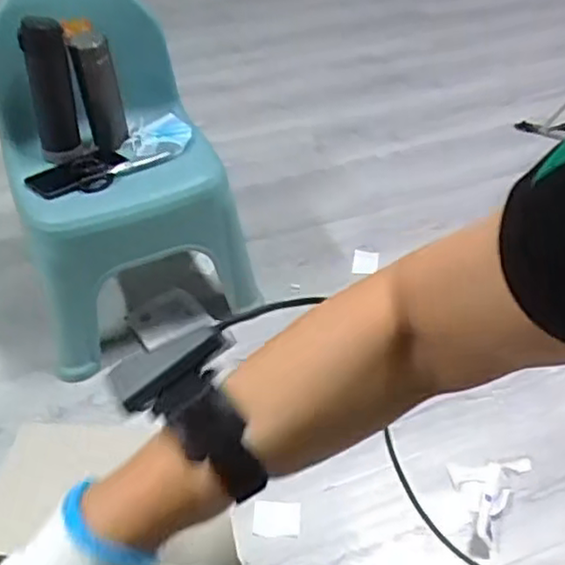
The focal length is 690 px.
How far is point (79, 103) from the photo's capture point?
1175mm

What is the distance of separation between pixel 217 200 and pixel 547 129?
1.149 m

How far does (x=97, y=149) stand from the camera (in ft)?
4.052

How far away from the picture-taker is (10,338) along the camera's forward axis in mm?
1353

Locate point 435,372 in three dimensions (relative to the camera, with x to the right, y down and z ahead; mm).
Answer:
(82, 48, 369)

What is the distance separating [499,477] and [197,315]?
0.632m

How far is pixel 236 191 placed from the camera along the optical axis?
5.613 feet

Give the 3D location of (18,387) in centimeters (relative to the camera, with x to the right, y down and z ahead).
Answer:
(-47.2, 18.6, 126.6)

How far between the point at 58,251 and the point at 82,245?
39 mm

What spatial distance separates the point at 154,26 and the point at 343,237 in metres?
0.616

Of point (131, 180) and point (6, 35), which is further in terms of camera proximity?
point (131, 180)

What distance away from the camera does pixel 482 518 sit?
104.0 cm

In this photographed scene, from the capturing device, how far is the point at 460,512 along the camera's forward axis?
109.7cm

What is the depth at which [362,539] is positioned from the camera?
104.4cm

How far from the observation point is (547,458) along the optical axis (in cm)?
113.6

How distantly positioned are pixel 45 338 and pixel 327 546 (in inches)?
25.39

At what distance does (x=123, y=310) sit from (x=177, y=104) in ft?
1.369

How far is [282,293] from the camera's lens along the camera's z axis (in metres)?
1.449

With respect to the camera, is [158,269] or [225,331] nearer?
[225,331]

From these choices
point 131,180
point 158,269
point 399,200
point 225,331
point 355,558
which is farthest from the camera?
point 399,200

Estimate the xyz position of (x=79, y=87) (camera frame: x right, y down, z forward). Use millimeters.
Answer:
(-339, -327, 1157)

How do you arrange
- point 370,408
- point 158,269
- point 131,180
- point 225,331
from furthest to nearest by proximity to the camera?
point 158,269
point 131,180
point 225,331
point 370,408

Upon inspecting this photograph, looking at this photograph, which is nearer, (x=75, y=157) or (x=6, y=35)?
(x=6, y=35)
